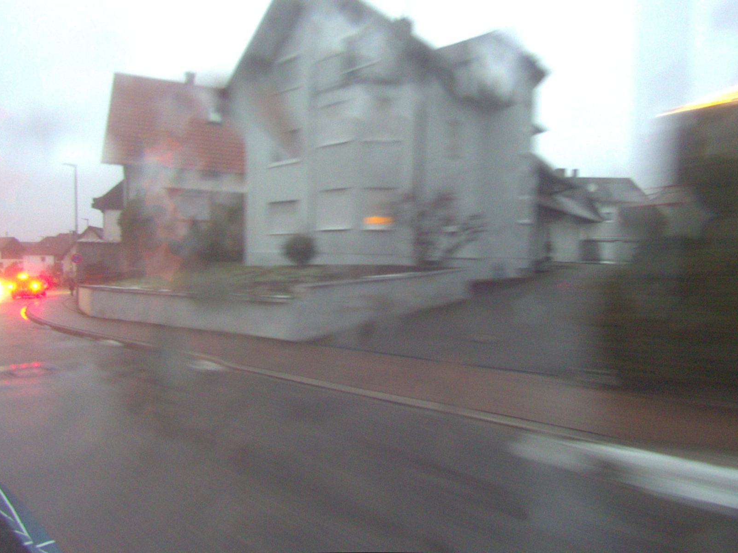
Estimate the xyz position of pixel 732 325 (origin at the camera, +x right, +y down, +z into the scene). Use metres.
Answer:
(3.60, 0.47, 4.53)

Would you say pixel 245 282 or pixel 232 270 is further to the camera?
pixel 232 270

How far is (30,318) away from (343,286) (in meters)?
14.7

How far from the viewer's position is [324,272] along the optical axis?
1164 cm

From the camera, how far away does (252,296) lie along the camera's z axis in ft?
34.0

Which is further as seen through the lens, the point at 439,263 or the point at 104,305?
the point at 104,305

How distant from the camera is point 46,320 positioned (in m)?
15.6

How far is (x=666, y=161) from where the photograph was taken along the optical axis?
5.26 metres

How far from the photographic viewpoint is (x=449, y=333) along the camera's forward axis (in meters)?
8.81

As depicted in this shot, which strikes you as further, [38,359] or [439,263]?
[439,263]

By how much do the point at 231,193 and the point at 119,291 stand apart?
9102 mm

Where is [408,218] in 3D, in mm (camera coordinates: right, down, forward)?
(1169, -1666, 13510)

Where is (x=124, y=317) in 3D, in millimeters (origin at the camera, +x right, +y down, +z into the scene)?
(-7713, 1268, 14628)

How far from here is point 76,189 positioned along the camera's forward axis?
2774 cm

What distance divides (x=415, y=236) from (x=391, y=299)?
337 centimetres

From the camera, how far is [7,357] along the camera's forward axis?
855 centimetres

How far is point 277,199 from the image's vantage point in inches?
709

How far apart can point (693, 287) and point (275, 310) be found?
7.34 m

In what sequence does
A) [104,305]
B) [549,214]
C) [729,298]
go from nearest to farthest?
[729,298] → [104,305] → [549,214]

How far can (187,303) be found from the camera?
12201 mm

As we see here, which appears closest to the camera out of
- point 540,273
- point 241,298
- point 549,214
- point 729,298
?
point 729,298

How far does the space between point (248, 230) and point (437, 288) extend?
31.7 feet

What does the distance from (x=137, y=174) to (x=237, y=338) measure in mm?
18770
